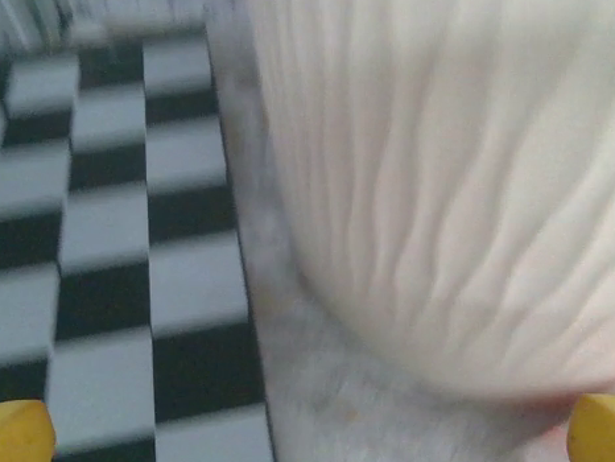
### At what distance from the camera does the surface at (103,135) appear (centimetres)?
Roughly 27.8cm.

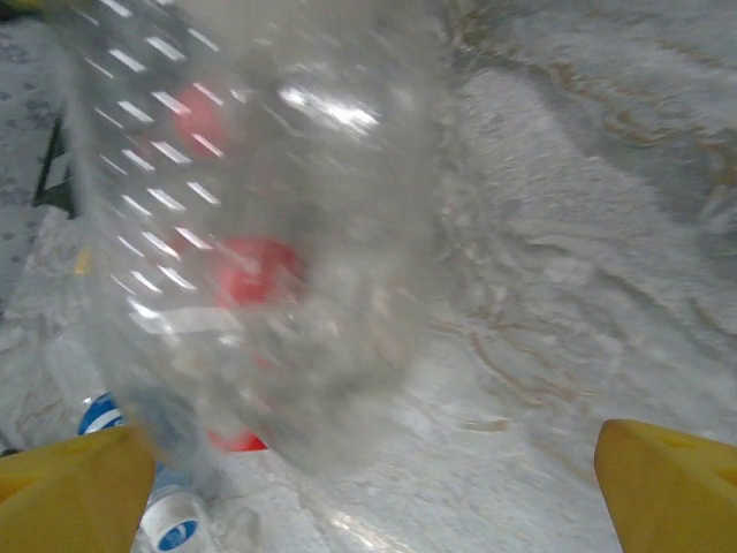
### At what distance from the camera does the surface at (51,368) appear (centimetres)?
Roughly 48.3cm.

